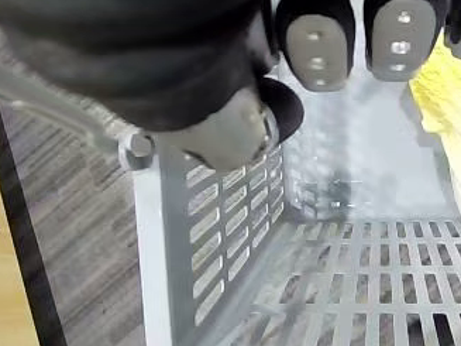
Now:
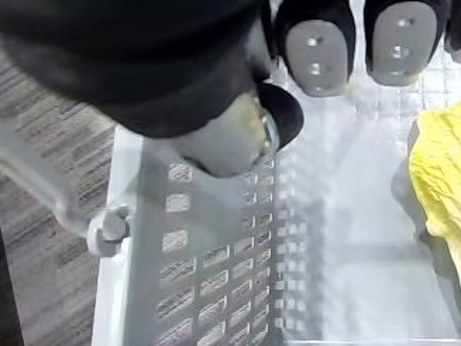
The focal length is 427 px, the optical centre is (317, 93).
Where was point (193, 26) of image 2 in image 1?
on the gripper
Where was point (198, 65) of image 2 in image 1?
on the gripper
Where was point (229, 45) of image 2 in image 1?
on the gripper
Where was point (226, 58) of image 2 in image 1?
on the gripper
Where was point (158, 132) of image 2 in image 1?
on the gripper
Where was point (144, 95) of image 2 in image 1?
on the gripper
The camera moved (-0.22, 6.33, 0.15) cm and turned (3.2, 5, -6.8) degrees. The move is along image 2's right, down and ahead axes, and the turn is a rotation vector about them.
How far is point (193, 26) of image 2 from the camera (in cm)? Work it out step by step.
Same point in image 1: it moves with the camera, so can't triangulate
Depth ≈ 5.5 cm
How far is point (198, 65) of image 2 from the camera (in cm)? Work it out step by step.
Same point in image 1: it moves with the camera, so can't triangulate
Depth ≈ 6.2 cm
